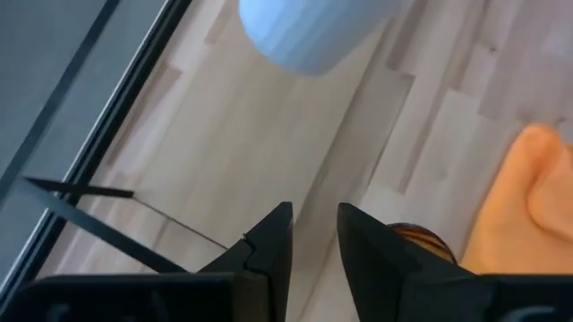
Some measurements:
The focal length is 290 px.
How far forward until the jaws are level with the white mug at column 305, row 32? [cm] Approx. 8.1 centimeters
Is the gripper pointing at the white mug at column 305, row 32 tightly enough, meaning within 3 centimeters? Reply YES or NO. NO
